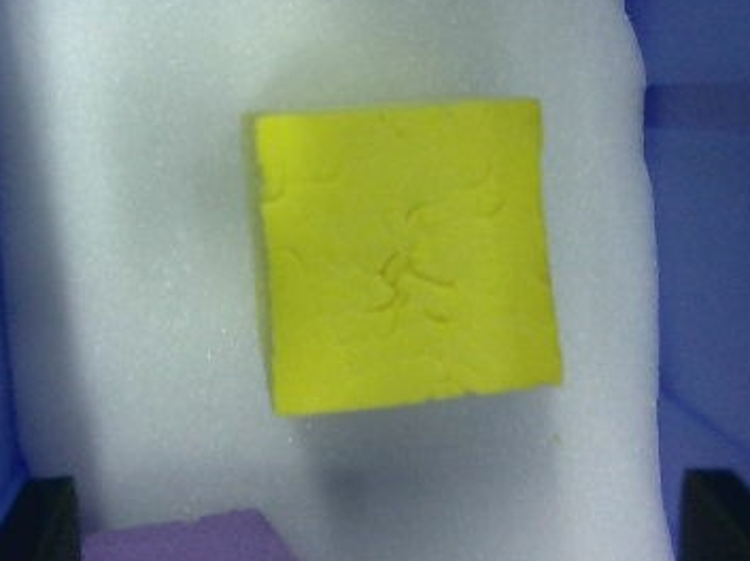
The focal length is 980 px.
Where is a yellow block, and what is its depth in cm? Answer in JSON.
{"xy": [408, 290], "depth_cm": 20.3}
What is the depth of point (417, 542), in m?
0.263
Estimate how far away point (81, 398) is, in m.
0.255
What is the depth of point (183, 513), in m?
0.258
